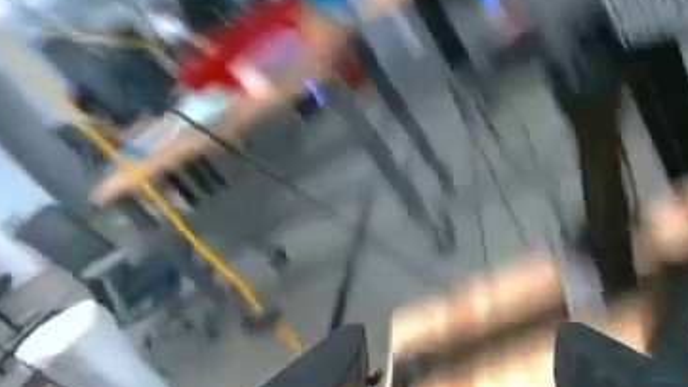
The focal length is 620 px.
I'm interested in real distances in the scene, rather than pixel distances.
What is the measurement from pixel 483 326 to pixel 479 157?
243.3cm

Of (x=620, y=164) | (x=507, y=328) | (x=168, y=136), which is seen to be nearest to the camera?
(x=620, y=164)

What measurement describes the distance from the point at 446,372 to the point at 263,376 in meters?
2.01

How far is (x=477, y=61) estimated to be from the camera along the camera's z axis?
1288 mm

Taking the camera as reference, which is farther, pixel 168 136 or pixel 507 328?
pixel 168 136

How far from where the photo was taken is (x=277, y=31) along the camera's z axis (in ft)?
8.73

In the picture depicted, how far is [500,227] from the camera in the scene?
2.58 m

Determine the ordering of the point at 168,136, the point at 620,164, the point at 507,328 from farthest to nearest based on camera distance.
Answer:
the point at 168,136
the point at 507,328
the point at 620,164

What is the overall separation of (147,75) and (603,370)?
4.89 m

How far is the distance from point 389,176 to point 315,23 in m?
0.72

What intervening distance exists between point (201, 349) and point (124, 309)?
1.435ft

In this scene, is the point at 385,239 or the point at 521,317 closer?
the point at 521,317

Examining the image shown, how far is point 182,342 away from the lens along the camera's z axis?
359.4 cm

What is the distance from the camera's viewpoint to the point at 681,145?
1.24 meters

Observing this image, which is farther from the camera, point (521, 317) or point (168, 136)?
point (168, 136)

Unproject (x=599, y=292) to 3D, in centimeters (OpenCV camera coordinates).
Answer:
(36.3, 14.0, 83.5)

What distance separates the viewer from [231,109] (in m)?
2.52

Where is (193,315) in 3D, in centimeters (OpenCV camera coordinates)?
(-83.0, 68.8, 352.6)

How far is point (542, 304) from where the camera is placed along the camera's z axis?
0.89 meters

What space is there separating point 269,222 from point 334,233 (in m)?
0.49

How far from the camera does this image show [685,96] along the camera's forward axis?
1.21 m

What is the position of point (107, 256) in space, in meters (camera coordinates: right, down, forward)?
(-1.191, 0.329, 3.281)

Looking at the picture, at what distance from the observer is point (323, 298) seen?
2.98m
